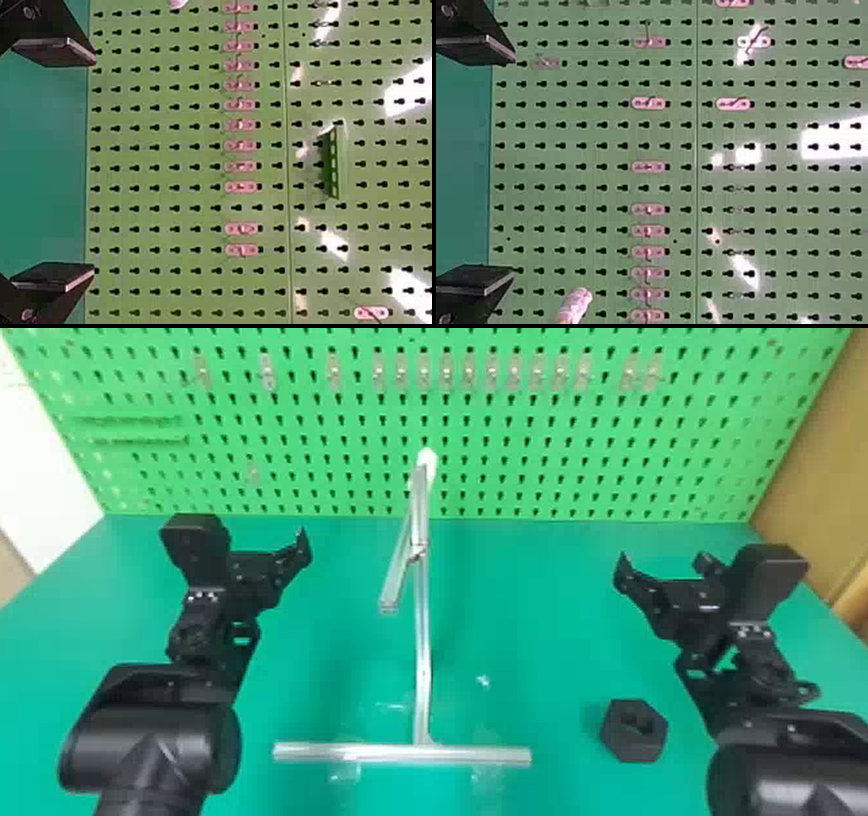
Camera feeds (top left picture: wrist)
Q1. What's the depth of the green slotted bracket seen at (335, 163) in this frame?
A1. Approx. 0.637 meters

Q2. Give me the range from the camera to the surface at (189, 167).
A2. Approx. 0.721 meters

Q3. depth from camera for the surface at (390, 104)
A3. Approx. 0.681 meters

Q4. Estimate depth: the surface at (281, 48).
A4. Approx. 0.717 meters

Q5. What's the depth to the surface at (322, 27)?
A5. Approx. 0.711 meters

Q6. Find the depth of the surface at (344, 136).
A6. Approx. 0.625 meters

